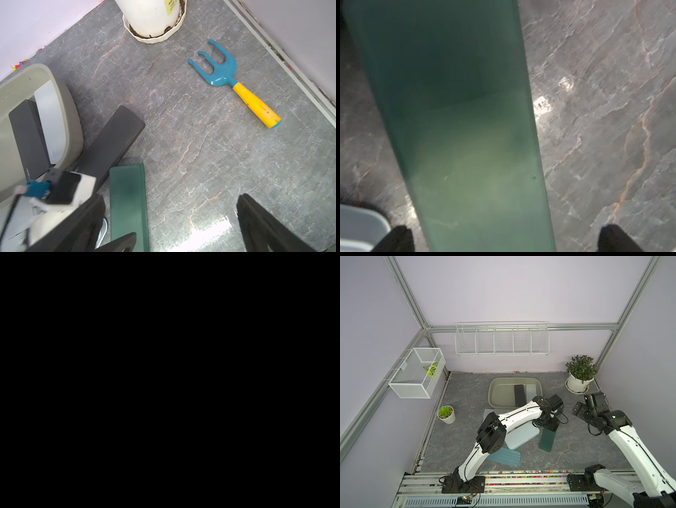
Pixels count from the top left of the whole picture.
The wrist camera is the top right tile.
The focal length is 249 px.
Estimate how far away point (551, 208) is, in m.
0.176
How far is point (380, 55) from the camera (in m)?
0.102
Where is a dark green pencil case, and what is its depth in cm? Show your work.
Pixel: (451, 109)
Edges: (398, 163), (537, 138)
Apparent size = sqrt((537 - 398)^2 + (163 - 138)^2) = 141 px
Physical size ≈ 6.7 cm
Depth = focal length * physical size / apparent size = 249 * 6.7 / 141 = 11.8 cm
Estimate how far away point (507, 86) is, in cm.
11.6
